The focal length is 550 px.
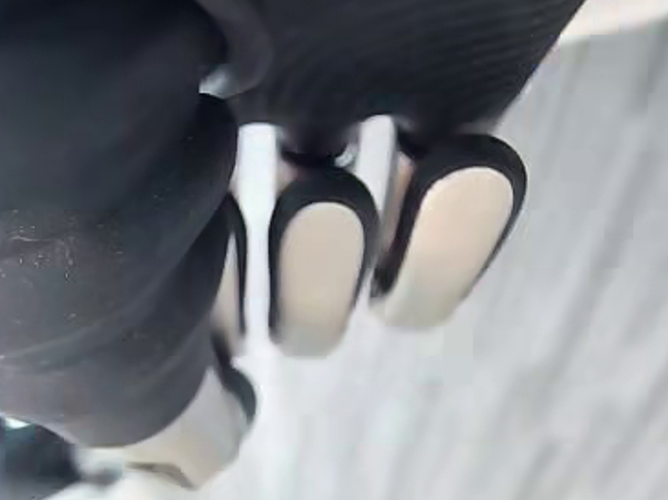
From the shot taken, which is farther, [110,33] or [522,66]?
[522,66]

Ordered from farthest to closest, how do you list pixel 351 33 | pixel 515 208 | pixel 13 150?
pixel 515 208
pixel 351 33
pixel 13 150

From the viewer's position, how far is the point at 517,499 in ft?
2.747

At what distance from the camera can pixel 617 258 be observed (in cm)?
64.2

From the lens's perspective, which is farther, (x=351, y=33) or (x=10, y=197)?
(x=351, y=33)

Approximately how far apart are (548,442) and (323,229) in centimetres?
78.0

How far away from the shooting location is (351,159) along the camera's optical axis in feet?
0.373

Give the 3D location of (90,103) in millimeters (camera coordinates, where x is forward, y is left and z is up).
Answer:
(47, 21, 13)

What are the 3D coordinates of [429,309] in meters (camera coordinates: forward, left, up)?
(0.129, -0.021, -0.014)

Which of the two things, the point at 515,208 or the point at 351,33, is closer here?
the point at 351,33

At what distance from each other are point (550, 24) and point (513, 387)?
0.750 m

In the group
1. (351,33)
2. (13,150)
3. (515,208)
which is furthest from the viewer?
(515,208)

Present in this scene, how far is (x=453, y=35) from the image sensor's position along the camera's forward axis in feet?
0.266

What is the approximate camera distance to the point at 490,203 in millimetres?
106

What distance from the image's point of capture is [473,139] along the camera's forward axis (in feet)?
0.325

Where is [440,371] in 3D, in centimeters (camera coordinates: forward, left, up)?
(82.4, -15.1, -17.7)

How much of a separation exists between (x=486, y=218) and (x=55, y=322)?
0.079 metres

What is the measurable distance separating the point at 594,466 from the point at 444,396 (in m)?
0.197

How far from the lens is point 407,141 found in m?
0.103

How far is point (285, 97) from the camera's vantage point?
0.085 metres

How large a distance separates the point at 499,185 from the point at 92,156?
71 mm

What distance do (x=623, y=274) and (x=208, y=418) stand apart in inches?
24.70

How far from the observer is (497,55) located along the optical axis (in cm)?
8.5
